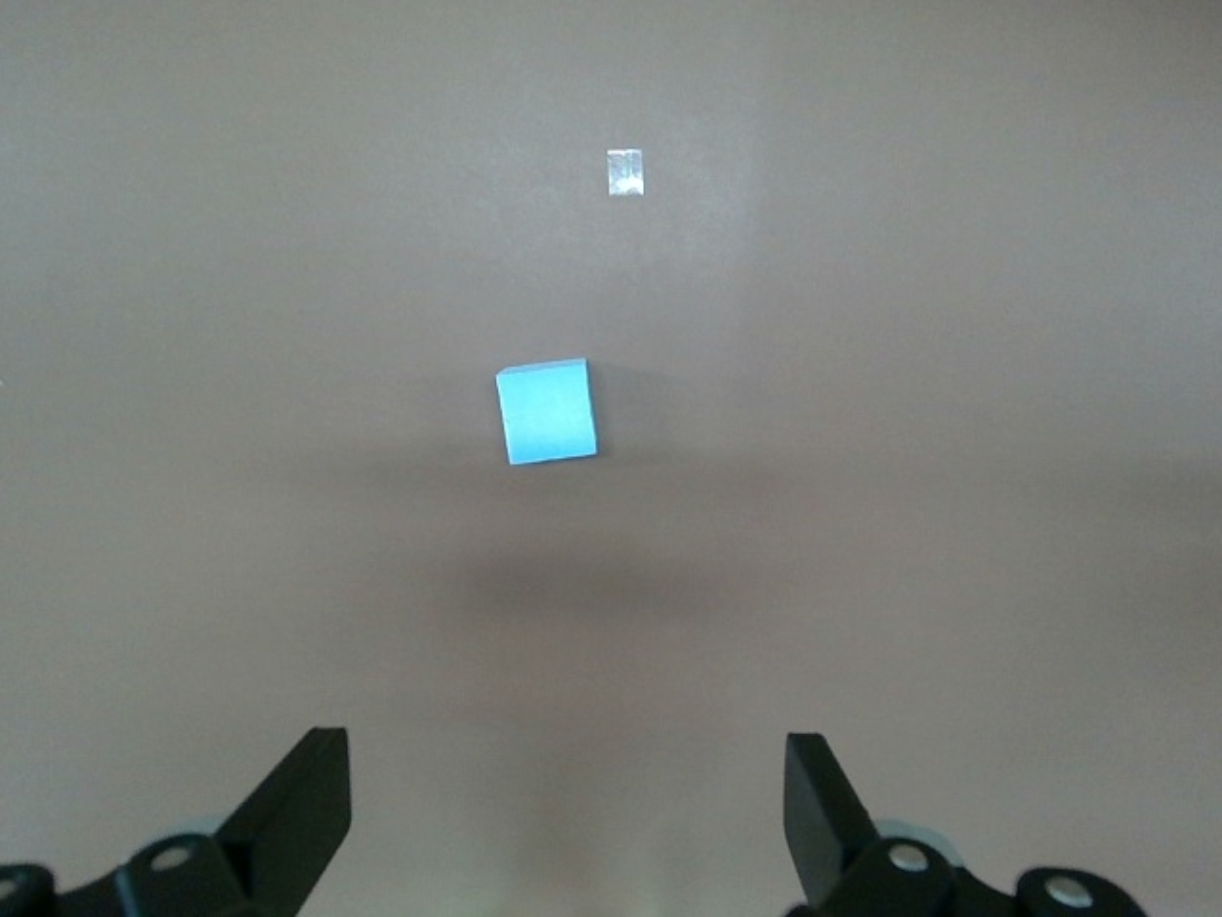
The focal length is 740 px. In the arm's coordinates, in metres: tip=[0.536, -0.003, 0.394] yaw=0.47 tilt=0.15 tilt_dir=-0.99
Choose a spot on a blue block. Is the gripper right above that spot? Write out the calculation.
Blue block: pixel (545, 396)
Where the gripper would land: (592, 434)
Gap right in the image ~ -0.031 m
Gap up in the image ~ 0.026 m
Image right, in the arm's axes = (cos(yaw), sin(yaw)) = (cos(0.47), sin(0.47)) = (0.892, 0.453)
Image up, in the arm's axes = (-sin(yaw), cos(yaw)) = (-0.453, 0.892)
Move = gap right * image right + gap up * image up = -0.031 * (0.892, 0.453) + 0.026 * (-0.453, 0.892) = (-0.039, 0.009) m
Target = tip + move = (0.536, -0.003) + (-0.039, 0.009) = (0.497, 0.006) m
Distance to move = sqrt((-0.039)**2 + 0.009**2) = 0.040 m
Lined up (within 0.02 m)? 0.040 >= 0.02, so no
